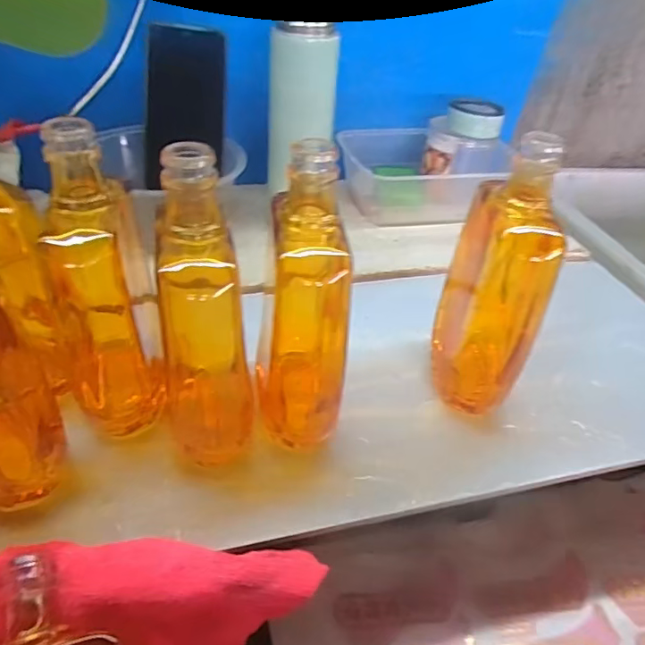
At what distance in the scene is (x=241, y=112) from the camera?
54.8 centimetres

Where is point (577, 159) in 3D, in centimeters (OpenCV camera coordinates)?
(38.2, -24.4, 78.7)

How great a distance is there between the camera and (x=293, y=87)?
0.487 metres

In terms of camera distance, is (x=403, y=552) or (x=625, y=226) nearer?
(x=403, y=552)

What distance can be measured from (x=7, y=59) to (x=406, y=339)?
0.454 metres

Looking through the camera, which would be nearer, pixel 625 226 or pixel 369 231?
pixel 369 231

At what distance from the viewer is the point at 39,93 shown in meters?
0.522

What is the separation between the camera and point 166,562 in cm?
27.1

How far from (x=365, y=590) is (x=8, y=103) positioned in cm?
54.1

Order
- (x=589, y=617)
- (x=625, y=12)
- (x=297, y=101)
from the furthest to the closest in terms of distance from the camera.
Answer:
1. (x=625, y=12)
2. (x=297, y=101)
3. (x=589, y=617)

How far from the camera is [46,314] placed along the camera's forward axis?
15.30 inches

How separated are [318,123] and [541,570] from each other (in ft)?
1.464

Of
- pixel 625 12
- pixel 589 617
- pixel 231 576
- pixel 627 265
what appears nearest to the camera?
pixel 231 576

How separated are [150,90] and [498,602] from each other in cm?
54.0

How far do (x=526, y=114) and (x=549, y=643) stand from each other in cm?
60.9

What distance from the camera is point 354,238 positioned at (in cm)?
58.4

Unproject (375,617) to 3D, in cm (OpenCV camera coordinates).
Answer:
(4.0, 22.4, 39.9)

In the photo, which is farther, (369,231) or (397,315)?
(369,231)

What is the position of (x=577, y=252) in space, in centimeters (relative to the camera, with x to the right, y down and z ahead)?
(29.1, -8.0, 60.0)

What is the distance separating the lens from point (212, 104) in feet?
1.707

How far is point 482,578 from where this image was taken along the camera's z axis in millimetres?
429

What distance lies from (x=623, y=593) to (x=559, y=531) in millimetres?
62

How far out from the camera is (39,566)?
0.265 m
